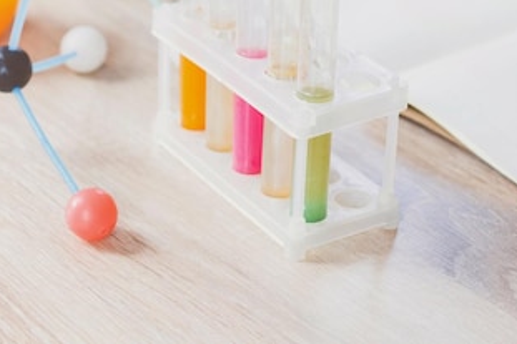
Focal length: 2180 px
From this vantage point, how far off is the test tube at 320,45? Answer: 865 millimeters
